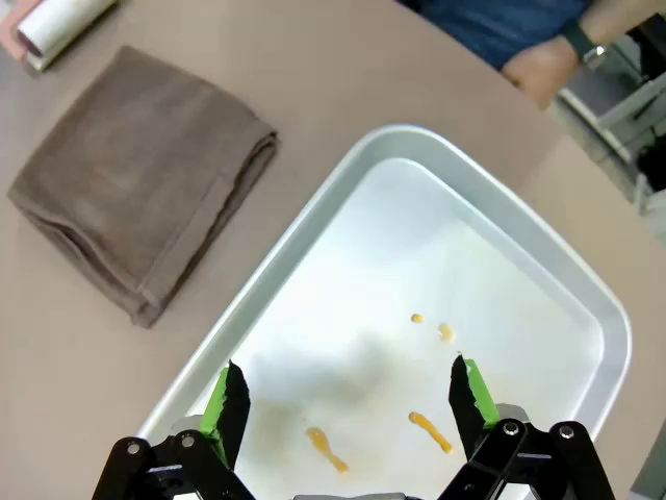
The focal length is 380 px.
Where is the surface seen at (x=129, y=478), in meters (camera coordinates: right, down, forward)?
(-0.052, 0.057, 0.077)

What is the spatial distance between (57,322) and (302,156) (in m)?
0.219

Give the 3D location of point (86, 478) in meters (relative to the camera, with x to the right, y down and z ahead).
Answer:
(-0.183, 0.166, 0.206)

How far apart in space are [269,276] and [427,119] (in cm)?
17.8

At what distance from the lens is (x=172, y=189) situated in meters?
0.240

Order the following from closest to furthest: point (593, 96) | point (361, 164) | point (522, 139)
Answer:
1. point (361, 164)
2. point (522, 139)
3. point (593, 96)

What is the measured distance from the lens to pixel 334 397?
0.787ft

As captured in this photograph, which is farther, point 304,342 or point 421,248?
point 421,248

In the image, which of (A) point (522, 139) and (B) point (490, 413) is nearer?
(B) point (490, 413)

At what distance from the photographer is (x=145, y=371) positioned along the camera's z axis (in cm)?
22.8

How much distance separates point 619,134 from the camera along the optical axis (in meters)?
1.387

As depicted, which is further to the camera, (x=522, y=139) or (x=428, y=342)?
(x=522, y=139)

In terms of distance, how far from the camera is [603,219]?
0.299m

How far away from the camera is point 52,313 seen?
0.224 metres

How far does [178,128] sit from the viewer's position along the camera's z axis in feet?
0.818

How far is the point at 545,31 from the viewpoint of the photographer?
35.3 centimetres

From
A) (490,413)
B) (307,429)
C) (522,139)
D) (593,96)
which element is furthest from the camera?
(593,96)

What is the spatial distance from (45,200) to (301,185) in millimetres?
192

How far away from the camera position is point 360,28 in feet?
0.972

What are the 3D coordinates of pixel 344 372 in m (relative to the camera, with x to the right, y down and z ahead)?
(0.008, 0.076, 0.244)

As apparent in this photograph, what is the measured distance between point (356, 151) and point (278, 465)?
21.5cm

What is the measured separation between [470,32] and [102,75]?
0.409 metres

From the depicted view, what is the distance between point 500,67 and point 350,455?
0.477 meters
